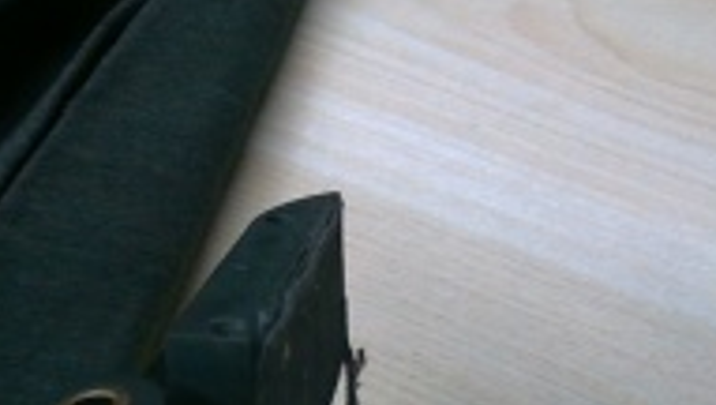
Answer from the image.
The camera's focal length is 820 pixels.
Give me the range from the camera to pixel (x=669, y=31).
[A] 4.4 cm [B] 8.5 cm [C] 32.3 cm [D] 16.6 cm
[D]
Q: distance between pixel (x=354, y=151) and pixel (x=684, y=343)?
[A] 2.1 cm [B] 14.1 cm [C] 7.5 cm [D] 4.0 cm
[C]
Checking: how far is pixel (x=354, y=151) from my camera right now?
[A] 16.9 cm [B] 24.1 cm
[A]
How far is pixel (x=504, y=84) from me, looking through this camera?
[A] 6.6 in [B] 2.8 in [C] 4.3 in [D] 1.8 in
[A]
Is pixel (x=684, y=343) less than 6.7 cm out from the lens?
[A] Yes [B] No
[B]
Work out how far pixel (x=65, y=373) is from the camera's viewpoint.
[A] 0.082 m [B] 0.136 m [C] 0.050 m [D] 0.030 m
[B]
